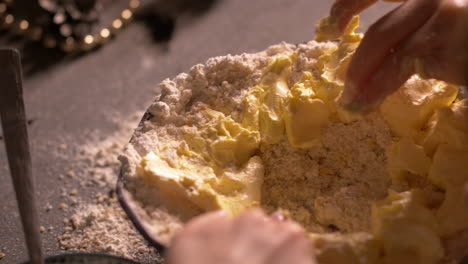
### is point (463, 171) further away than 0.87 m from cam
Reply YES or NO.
NO

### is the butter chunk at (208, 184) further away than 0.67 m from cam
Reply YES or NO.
NO

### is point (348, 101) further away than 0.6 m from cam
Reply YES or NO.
NO

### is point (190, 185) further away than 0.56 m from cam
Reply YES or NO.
NO

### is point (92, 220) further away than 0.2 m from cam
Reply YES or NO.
YES

